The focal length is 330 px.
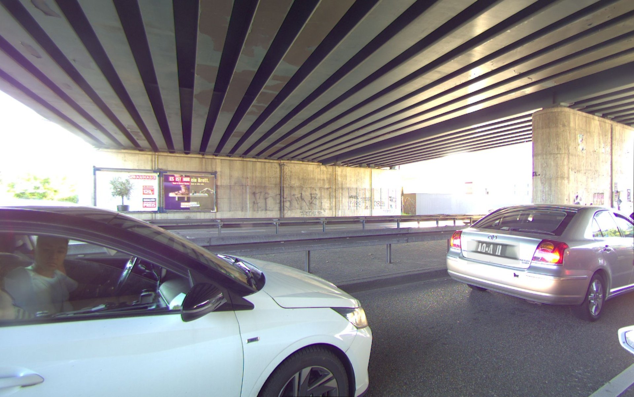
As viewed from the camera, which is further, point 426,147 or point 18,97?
point 426,147

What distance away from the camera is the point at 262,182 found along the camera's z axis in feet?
87.7

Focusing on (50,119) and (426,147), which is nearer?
(50,119)

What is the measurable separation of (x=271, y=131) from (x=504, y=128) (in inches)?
511

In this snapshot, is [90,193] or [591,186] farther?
[90,193]

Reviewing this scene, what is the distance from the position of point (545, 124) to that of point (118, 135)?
70.7 ft

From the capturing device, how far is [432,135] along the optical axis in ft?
66.7

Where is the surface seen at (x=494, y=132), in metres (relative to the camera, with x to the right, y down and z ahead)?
(9.98, -3.76, 18.58)

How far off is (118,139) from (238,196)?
8.81 meters

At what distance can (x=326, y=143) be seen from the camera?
22.3 m

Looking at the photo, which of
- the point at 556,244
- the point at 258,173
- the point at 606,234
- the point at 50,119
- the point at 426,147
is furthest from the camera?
the point at 258,173

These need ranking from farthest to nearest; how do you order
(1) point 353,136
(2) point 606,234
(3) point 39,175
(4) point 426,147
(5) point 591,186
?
(3) point 39,175 → (4) point 426,147 → (1) point 353,136 → (5) point 591,186 → (2) point 606,234

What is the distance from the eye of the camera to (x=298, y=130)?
1781 cm

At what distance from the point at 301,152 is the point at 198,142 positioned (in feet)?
26.1

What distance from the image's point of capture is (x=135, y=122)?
1858 cm

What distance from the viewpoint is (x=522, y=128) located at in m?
18.0

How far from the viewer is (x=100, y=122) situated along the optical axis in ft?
52.6

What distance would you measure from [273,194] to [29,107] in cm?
1645

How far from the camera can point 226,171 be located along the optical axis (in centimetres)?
2532

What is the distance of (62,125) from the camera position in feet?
54.6

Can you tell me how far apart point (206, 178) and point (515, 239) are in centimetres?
2318

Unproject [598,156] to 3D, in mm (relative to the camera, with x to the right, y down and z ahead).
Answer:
(11771, -1779, 13691)

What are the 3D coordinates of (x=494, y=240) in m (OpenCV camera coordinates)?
(2.40, 0.53, 4.46)
